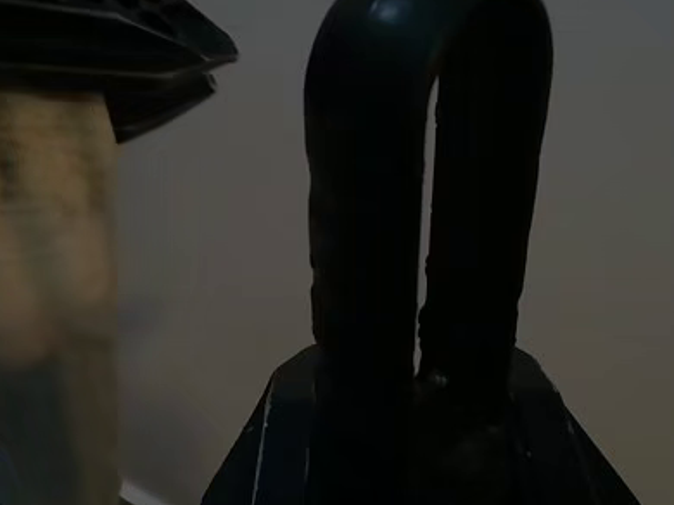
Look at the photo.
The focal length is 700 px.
(1) Estimate depth: pixel (x=552, y=459).
Solution: Roughly 69 mm.
(2) Distance to pixel (x=666, y=137) exceeds distance to pixel (x=213, y=500) by how much?
Solution: Roughly 231 mm.
(3) I want the depth gap: how far behind pixel (x=419, y=161) is pixel (x=69, y=70)?
Solution: Roughly 59 mm.
(4) What depth does the camera see pixel (x=496, y=469) at?
Solution: Roughly 71 mm.
(5) Estimate the distance that separates pixel (x=213, y=500) and pixel (x=496, y=469).
Solution: Roughly 28 mm.
(6) How far away from the viewer does pixel (x=451, y=128) sit?
Solution: Roughly 67 mm.
